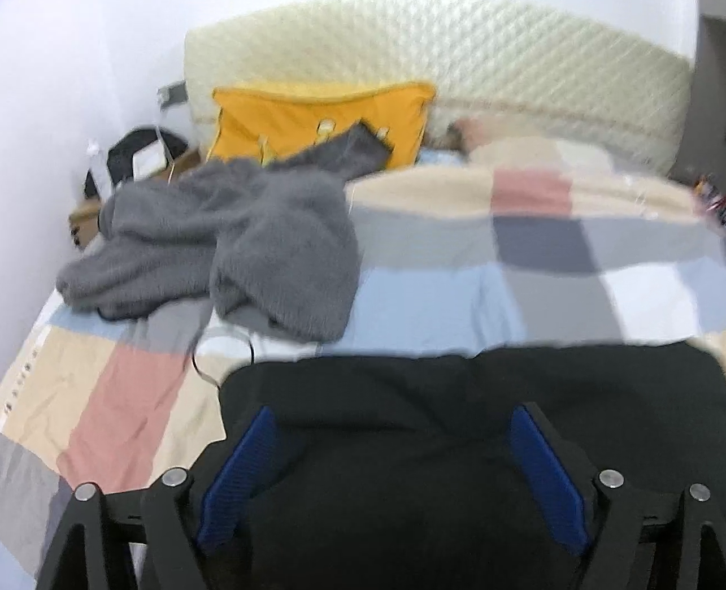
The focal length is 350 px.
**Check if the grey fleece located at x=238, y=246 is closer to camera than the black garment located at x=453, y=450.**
no

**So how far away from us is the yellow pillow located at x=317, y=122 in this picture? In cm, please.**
Approximately 86.4 cm.

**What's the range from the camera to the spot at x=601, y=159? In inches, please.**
28.1 in.

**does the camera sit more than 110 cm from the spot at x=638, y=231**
no

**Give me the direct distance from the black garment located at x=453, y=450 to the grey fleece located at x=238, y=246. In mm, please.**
Around 376 mm.

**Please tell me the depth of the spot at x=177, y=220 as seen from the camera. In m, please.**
0.535 m from the camera.

